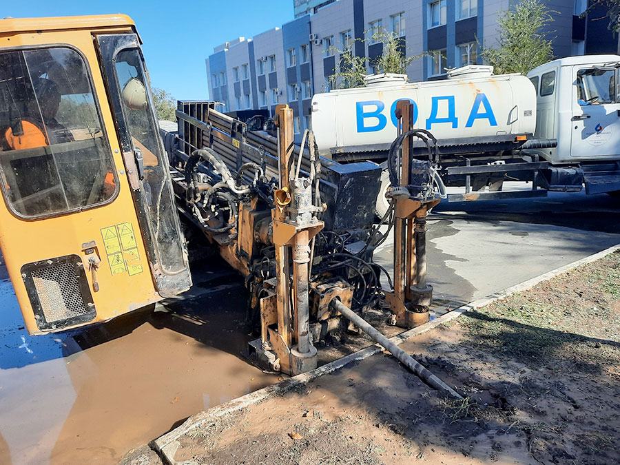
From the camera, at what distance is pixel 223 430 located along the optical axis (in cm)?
285

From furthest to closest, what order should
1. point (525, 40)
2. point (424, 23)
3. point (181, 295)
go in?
1. point (424, 23)
2. point (525, 40)
3. point (181, 295)

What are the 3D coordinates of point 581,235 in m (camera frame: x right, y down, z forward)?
(4.49, 0.05, 7.42)

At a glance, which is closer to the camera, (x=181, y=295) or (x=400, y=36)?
(x=181, y=295)

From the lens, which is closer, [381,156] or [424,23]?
[381,156]

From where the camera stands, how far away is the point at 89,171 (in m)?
3.33

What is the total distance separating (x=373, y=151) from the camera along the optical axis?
8.80m

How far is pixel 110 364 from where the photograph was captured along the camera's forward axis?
13.3 feet

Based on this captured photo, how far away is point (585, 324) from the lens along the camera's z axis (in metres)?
4.12

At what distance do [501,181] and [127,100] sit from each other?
7621 mm

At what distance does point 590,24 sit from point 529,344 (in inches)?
701

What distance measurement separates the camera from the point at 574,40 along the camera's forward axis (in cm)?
1702

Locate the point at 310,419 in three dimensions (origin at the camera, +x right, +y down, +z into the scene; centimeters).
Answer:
(0, 122, 291)

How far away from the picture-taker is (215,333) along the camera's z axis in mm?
4512

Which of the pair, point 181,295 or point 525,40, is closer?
point 181,295

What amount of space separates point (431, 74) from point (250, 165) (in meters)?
18.1

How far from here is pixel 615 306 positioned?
4.45 meters

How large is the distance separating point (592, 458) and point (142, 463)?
8.50 feet

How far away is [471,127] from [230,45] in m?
34.9

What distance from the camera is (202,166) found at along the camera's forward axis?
567cm

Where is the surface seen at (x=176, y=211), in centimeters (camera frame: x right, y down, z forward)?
(-115, -18, 384)

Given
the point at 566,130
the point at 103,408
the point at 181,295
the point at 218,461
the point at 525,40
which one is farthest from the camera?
the point at 525,40

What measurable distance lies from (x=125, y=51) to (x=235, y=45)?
35.1 metres
